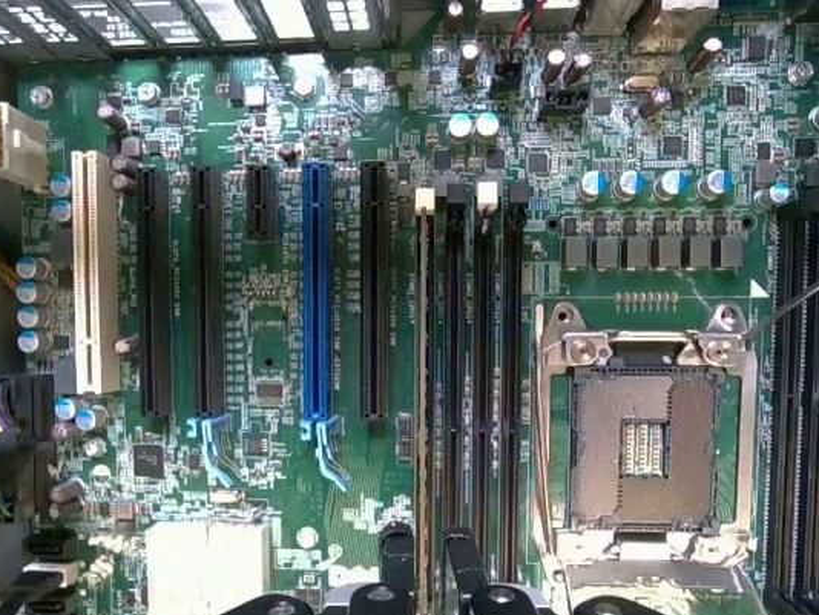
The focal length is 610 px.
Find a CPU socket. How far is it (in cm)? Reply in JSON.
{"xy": [646, 445], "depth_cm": 21.3}
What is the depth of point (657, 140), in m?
0.208
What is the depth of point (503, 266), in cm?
21.2
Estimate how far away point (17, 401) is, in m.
0.212
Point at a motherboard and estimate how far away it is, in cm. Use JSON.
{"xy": [263, 339], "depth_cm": 22.4}
